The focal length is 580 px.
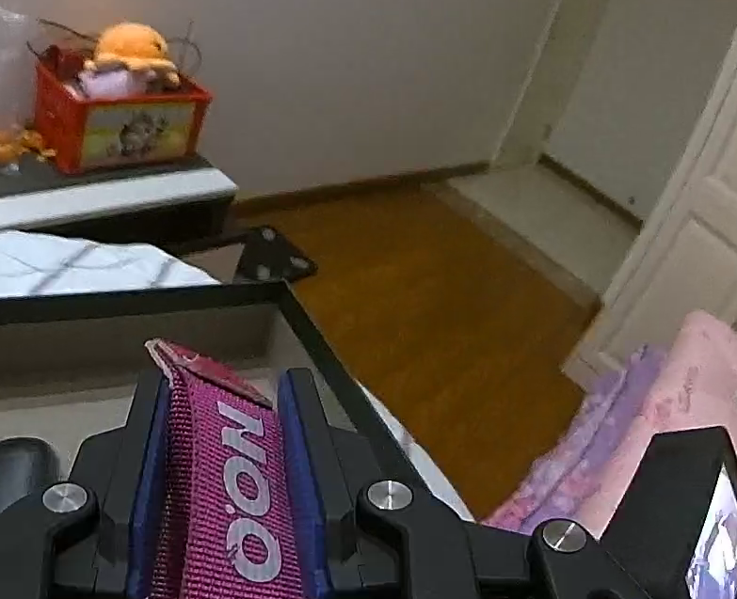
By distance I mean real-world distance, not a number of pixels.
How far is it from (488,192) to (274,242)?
1656 millimetres

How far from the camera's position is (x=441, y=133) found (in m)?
2.587

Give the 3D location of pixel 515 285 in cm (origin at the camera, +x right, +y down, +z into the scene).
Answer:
(60.7, -4.7, 233.6)

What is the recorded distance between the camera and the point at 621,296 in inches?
70.41

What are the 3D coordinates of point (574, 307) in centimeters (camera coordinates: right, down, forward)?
(89.9, 5.3, 240.5)

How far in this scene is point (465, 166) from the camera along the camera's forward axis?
301.8 centimetres

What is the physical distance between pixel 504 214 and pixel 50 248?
8.966 ft

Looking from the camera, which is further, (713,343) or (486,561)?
(713,343)

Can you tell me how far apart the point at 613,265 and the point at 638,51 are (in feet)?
4.683

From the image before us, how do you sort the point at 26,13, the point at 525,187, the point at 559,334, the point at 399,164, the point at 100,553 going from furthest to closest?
the point at 525,187 → the point at 399,164 → the point at 559,334 → the point at 26,13 → the point at 100,553

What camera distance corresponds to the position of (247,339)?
14.06 inches

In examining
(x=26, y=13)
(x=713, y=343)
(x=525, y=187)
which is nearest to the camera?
(x=26, y=13)

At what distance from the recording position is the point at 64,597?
2.39 inches

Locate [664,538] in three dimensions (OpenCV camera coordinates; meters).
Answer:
(0.090, 0.069, 0.143)

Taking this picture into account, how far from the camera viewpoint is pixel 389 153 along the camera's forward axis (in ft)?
7.666

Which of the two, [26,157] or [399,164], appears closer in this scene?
[26,157]

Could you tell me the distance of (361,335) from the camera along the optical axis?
5.415ft

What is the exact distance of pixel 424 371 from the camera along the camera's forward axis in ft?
5.370

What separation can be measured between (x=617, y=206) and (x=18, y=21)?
3.608 metres

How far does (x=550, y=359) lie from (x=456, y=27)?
4.299 feet

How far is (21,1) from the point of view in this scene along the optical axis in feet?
2.855

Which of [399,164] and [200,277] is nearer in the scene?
[200,277]

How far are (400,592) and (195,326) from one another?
28.0 centimetres
